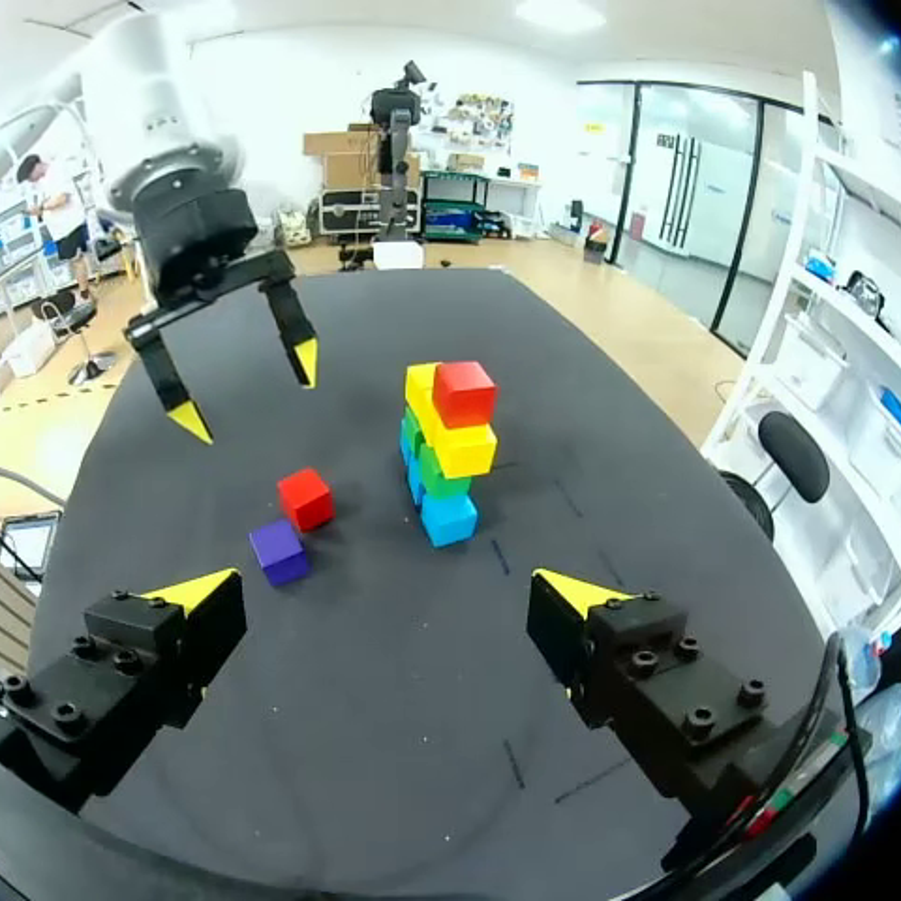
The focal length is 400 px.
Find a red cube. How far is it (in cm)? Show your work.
Position in the image: (306, 498)
Edges: (293, 473), (318, 524)
Span in the image = sqrt((318 - 293)**2 + (524 - 473)**2) = 57 px
Physical span ~ 4.2 cm
Depth = focal length * physical span / span in the image = 400 * 4.2 / 57 = 29.5 cm
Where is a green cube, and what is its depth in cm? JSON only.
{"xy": [436, 483], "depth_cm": 26.5}
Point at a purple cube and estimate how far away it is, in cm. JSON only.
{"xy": [278, 549], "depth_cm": 24.1}
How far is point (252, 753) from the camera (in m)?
0.162
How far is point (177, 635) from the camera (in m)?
0.062
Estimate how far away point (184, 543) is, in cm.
26.9
